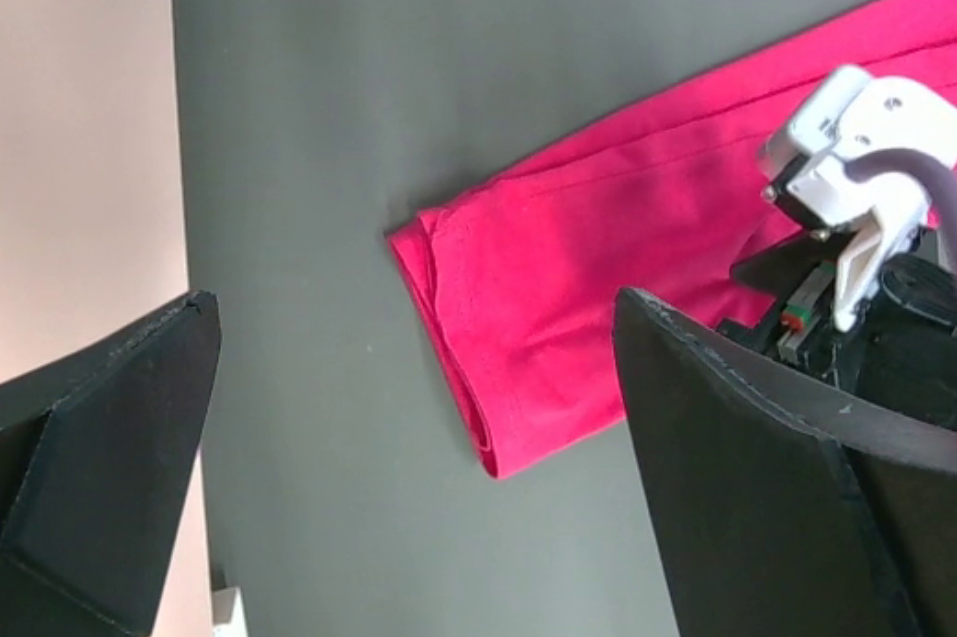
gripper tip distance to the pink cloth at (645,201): 0.250m
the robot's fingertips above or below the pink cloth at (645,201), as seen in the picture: below
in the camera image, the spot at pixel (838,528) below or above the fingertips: below
